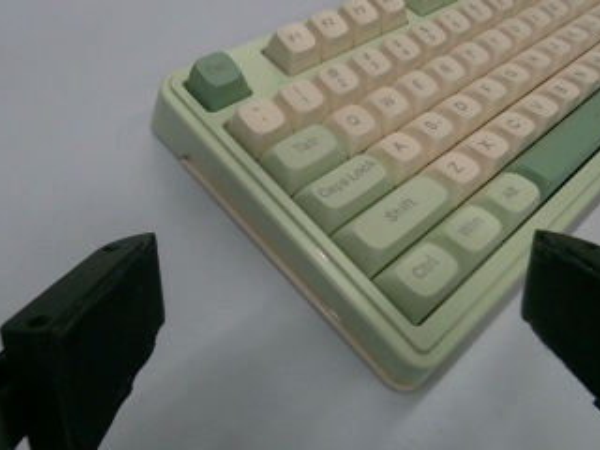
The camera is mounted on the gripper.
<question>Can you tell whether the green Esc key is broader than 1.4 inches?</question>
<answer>no</answer>
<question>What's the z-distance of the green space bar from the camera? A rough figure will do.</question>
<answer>6 inches</answer>
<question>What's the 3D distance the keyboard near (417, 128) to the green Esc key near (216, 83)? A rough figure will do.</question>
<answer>3 inches</answer>
